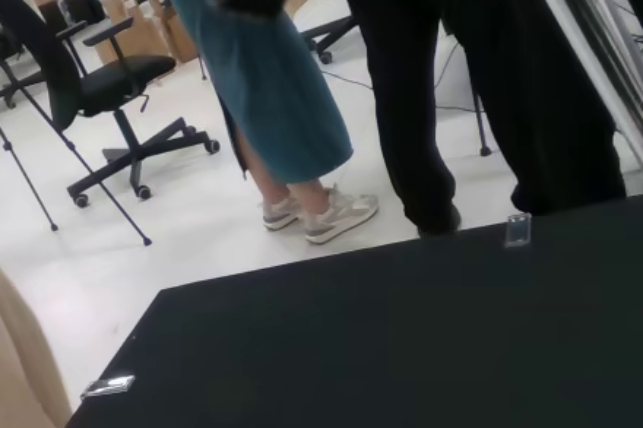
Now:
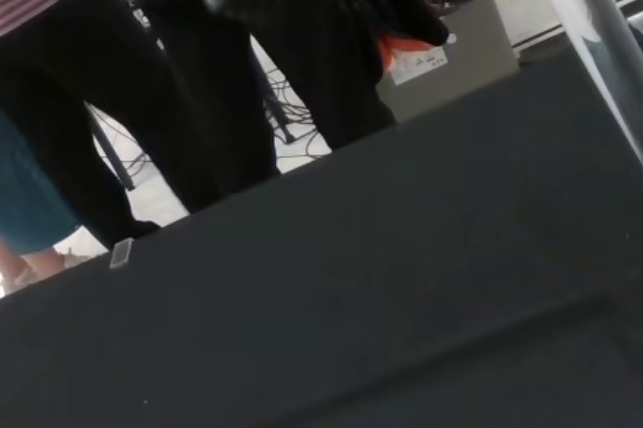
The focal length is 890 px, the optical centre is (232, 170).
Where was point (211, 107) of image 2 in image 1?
[552, 62]
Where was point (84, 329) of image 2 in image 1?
[481, 317]
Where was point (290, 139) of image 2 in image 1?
hidden
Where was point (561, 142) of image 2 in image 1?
out of view
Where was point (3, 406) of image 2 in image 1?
[384, 389]
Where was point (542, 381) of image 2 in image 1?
out of view
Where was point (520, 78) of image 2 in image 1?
out of view
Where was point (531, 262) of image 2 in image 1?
out of view
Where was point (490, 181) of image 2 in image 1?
out of view
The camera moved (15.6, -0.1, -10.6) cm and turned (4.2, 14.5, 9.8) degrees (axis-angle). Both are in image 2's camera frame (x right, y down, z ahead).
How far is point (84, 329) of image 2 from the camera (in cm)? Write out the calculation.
Same point in image 1: (481, 317)
Lens distortion: small
Without the rotation = (481, 317) rotated by (-4.2, -14.5, -9.8) degrees = (278, 353)
Parallax in x = 278 - 84 = 194 px
Pixels from centre = 278 - 232 = 46 px
Depth = (focal length · move right - pixels from centre · move ahead) / parallax = (890 · 15.6 - 46 · (-10.6)) / 194 = (13884 - (-487.6)) / 194 = 14371.6 / 194 = 74.1 cm
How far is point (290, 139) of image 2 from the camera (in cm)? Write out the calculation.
Same point in image 1: hidden, so can't triangulate
Depth ≈ 297.4 cm
